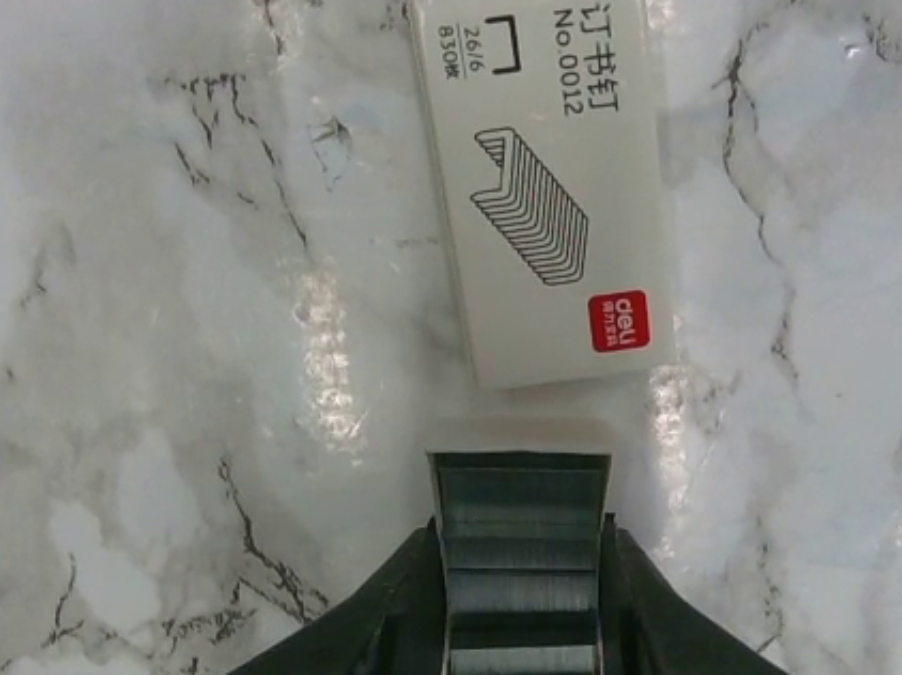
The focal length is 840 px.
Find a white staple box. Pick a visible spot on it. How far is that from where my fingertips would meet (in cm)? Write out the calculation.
Where the fingertips would meet: pixel (522, 547), depth ≈ 14.9 cm
White staple box: pixel (550, 210), depth ≈ 11.7 cm
Forward = object depth − fingertip depth = 11.7 − 14.9 = -3.2 cm
Right of the fingertips ≈ 0.5 cm
Down from the fingertips ≈ -5.1 cm
Distance = √(forward² + right² + down²) = √((-3.2)² + 0.5² + (-5.1)²) = 6.0 cm
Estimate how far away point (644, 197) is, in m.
0.117
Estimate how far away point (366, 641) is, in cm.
9.4
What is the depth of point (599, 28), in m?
0.109
